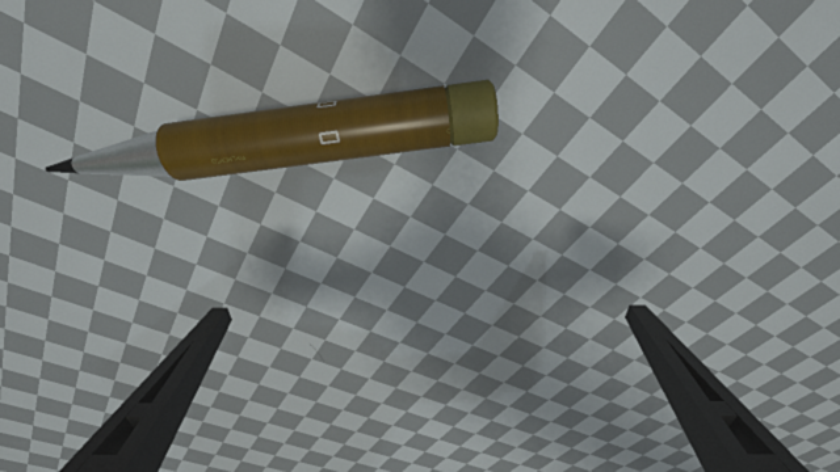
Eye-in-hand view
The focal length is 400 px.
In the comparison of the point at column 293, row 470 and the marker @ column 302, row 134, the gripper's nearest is the marker @ column 302, row 134.
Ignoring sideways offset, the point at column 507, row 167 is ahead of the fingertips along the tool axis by 2.0in.
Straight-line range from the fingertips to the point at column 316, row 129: 2.2in.
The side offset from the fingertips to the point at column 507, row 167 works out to 1.0in to the right.
